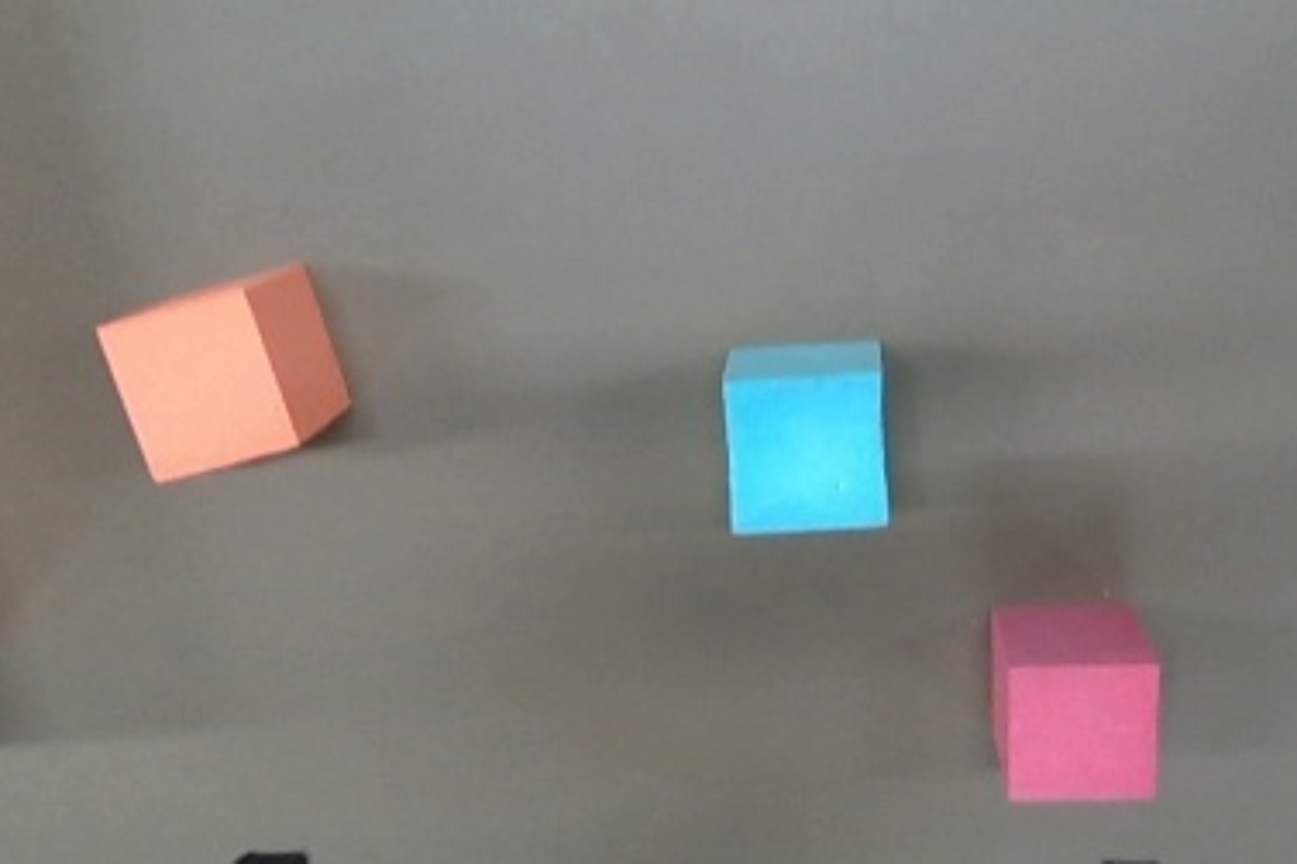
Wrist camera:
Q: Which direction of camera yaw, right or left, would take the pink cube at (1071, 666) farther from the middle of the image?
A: left
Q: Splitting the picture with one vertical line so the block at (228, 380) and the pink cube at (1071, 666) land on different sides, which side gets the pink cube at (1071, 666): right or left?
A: right
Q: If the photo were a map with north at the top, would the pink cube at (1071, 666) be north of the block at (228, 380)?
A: no
